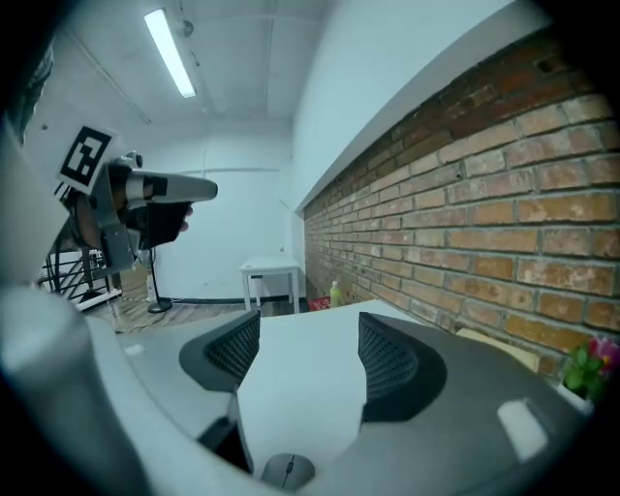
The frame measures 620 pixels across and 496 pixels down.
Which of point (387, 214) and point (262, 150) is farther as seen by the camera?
point (262, 150)

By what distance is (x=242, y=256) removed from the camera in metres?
2.081

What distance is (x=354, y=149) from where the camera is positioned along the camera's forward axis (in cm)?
59.7

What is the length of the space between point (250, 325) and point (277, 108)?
9.395ft

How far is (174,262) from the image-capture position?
180.2cm

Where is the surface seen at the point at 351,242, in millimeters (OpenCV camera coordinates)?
(244, 8, 862)

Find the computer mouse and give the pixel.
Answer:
(288, 471)

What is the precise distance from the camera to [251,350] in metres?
0.077

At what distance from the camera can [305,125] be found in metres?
1.268

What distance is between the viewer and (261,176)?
2.108 meters

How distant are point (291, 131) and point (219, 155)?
4.150 ft

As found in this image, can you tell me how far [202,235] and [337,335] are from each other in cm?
232.7

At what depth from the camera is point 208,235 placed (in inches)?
76.59

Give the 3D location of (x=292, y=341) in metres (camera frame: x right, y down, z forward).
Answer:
(-0.052, 0.283, 0.363)

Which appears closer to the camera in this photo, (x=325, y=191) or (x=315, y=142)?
(x=315, y=142)

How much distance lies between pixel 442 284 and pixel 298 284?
6.575 feet

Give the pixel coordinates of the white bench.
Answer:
(299,396)

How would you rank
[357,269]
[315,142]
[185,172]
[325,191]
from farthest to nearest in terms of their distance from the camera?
[185,172] > [325,191] > [315,142] > [357,269]

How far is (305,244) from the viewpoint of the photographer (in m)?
2.113
